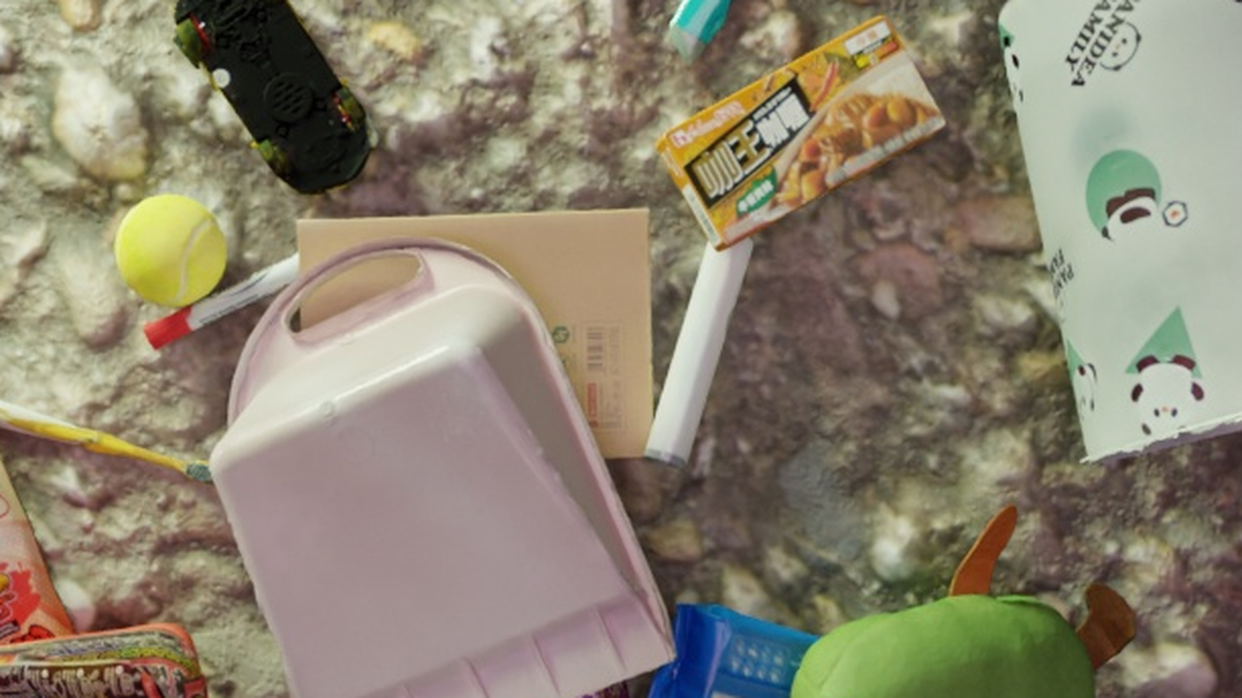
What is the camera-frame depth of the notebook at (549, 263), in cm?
110.2
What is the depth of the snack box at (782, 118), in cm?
107.2
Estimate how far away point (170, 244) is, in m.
1.065
